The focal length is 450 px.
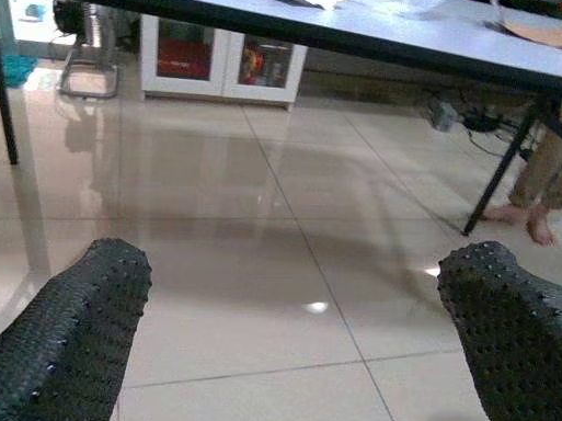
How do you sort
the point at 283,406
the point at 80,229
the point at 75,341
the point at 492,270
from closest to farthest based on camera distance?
1. the point at 75,341
2. the point at 492,270
3. the point at 283,406
4. the point at 80,229

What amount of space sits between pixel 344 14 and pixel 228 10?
19.5cm

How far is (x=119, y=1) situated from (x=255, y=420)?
749 mm

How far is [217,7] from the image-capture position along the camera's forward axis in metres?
0.575

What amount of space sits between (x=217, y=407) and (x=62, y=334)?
0.870 metres

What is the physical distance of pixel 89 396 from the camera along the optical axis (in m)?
0.068

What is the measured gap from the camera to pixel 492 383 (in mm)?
83

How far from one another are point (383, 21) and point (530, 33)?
1.229 ft

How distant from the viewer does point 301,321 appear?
106.0cm

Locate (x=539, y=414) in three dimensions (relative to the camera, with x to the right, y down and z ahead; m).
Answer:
(0.041, 0.033, 0.071)

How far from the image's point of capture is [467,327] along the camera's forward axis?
0.092 metres

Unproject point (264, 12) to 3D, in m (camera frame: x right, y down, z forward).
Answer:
(-0.022, -0.260, 0.588)

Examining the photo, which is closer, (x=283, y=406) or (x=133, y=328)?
(x=133, y=328)

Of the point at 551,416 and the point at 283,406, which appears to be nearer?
the point at 551,416

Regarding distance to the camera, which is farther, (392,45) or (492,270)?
(392,45)

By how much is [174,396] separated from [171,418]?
4.5 centimetres

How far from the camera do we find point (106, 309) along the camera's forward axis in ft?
0.246

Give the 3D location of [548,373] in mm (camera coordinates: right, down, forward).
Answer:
(42, 25, 69)

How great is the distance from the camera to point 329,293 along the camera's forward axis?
1.157 meters

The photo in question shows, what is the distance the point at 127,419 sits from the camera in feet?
2.590

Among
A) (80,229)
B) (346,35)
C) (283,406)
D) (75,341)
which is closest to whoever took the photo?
(75,341)

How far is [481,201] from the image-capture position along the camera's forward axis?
1456 mm

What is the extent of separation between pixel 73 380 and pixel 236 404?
875 mm
